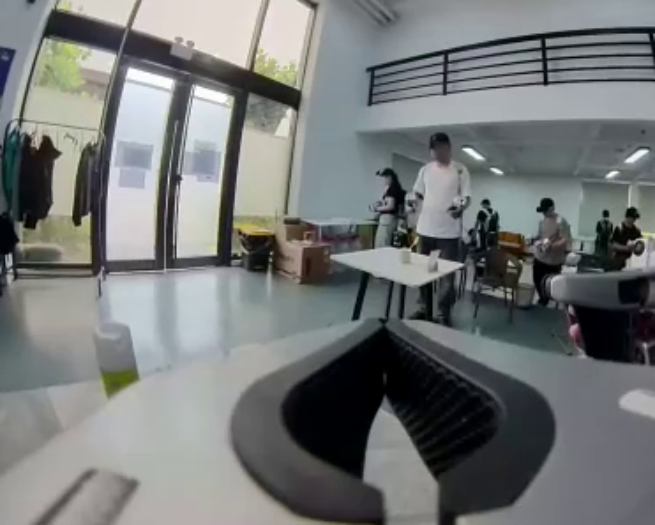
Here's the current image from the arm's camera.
Not the pixel distance, the real one: how far is the point at <184, 352> from the point at <535, 105>? (in metres)
4.30 metres.
How far would I have to move to get from the point at <391, 59> to the point at <263, 251> in a straight line? (in metres)
3.93 metres.
Of the two, the point at <592, 43> and the point at <391, 59>, which is closest to the camera?
The point at <592, 43>.
Tell me how far into the scene the point at <184, 352> sits, measured from the camera. (in metres)
1.84 metres.
